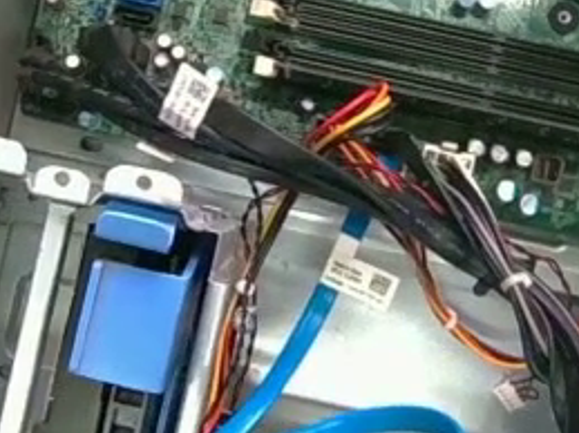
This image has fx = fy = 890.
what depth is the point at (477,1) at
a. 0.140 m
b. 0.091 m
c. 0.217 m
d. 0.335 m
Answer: d
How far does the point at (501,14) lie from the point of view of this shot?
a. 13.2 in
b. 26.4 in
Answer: a
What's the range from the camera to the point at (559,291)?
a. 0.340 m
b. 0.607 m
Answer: a
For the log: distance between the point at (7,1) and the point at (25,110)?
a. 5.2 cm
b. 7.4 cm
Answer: a
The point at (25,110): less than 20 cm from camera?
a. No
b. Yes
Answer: a
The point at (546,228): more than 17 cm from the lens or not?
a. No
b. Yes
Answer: b
